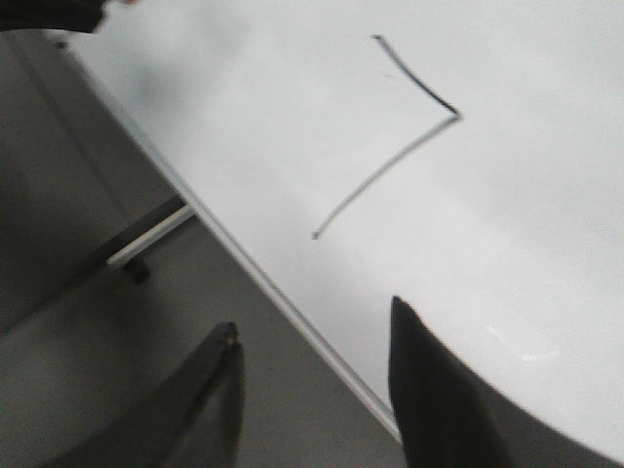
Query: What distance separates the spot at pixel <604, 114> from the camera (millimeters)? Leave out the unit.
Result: 258
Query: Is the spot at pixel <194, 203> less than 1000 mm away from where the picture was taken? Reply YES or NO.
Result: YES.
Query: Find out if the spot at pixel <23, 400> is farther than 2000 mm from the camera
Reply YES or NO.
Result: NO.
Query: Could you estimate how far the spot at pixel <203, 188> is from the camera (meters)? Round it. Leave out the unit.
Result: 0.52
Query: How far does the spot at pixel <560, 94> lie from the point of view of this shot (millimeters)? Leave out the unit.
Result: 271
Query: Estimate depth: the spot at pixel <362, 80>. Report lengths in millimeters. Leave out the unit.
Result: 358
